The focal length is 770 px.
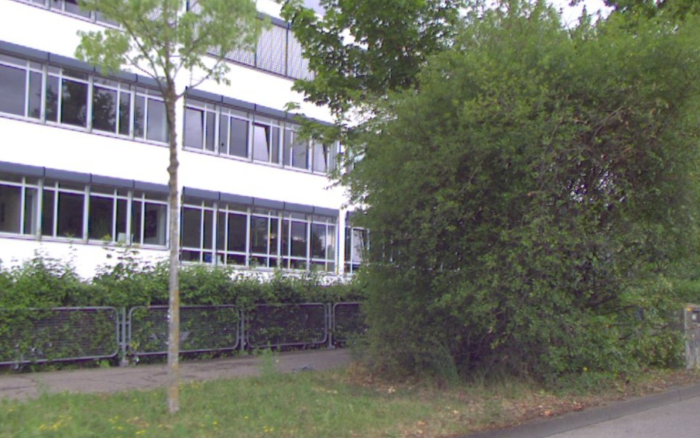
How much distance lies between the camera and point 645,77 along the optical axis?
990 cm

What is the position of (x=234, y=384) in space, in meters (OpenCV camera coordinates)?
(-1.33, 1.82, 8.62)

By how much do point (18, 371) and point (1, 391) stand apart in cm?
368

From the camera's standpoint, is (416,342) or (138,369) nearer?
(416,342)

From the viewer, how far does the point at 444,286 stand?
32.6 feet

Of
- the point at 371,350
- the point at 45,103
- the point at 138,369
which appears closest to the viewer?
the point at 371,350

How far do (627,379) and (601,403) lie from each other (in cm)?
178

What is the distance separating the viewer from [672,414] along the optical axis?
8.88 meters

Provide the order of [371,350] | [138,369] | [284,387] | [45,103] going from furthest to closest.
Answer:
[45,103] → [138,369] → [371,350] → [284,387]

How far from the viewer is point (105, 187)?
89.6ft

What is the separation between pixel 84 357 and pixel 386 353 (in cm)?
490

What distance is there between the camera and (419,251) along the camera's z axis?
10407mm

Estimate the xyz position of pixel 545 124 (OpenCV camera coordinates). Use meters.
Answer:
(2.04, -0.96, 8.63)

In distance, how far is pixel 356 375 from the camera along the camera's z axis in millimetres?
9964

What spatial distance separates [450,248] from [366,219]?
1.10 metres

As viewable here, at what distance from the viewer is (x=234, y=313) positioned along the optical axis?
45.7ft

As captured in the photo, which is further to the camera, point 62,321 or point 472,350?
point 62,321

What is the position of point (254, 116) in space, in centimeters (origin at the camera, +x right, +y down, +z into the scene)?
(-391, -396, 3113)

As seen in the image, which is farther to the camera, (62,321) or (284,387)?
(62,321)

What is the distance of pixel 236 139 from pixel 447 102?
28963 mm

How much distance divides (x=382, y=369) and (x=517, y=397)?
2.17 m

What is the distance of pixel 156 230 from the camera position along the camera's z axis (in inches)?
1128

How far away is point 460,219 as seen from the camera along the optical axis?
9715mm
